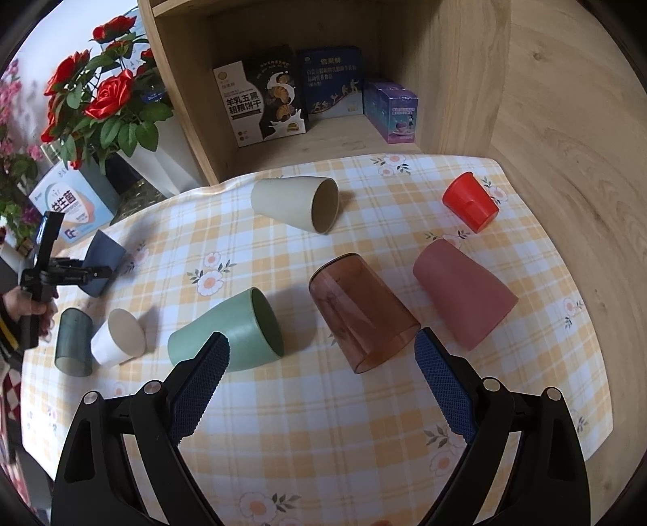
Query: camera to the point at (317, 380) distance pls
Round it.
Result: Its depth is about 22 cm.
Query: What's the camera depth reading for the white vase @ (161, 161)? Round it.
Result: Around 34 cm.
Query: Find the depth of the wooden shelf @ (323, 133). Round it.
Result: Approximately 53 cm.
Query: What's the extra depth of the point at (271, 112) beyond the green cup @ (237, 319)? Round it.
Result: That's about 29 cm.
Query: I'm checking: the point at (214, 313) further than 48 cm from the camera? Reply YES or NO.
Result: NO
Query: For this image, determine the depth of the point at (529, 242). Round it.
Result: About 28 cm.
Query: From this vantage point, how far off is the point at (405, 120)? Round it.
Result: The point at (405, 120) sits about 43 cm away.
